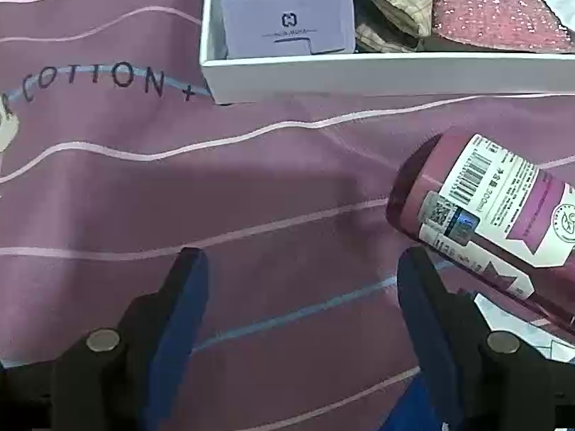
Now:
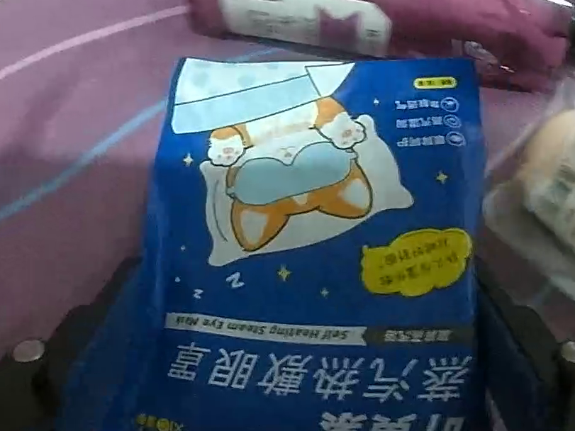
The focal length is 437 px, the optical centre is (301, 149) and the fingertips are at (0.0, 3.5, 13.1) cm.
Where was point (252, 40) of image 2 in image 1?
[433, 250]
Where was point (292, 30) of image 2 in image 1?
[464, 263]
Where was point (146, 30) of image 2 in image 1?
[355, 216]
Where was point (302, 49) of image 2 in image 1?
[466, 269]
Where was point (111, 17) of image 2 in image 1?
[329, 200]
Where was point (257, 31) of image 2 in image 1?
[439, 249]
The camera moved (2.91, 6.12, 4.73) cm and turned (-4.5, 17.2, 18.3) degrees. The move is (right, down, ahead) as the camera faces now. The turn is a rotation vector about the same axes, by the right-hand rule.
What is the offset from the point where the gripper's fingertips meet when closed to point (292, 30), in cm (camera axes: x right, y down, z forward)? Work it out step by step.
Match in image 1: (464, 263)
Lens distortion: large, but it mostly cancels out here
Without the rotation = (464, 263) rotated by (4.5, -17.2, -18.3) degrees = (346, 189)
Parallax in y = 189 − 30 = 159 px
Pixels from centre = 189 − 149 = 40 px
Depth = (focal length × move down − pixels from centre × move ahead) / parallax = (437 × 6.12 − 40 × 4.73) / 159 = (2674.44 − 189.2) / 159 = 2485.24 / 159 = 15.6 cm
Right of the camera ≈ -0.3 cm
Down from the camera ≈ -4.4 cm
From the fingertips = (right, down, depth) − fingertips = (-0.3, -4.4, 15.6) − (0.0, 3.5, 13.1) = (-0.3, -7.9, 2.5) cm
Between the fingers? no
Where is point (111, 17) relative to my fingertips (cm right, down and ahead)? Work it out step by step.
Match in image 1: (329, 200)
Lens distortion: too large to triangulate
Estimated depth ≈ 14.7 cm
Right of the camera ≈ -7.1 cm
Down from the camera ≈ -4.9 cm
From the fingertips = (right, down, depth) − fingertips = (-7.1, -4.9, 14.7) − (0.0, 3.5, 13.1) = (-7.1, -8.4, 1.6) cm
Between the fingers? no
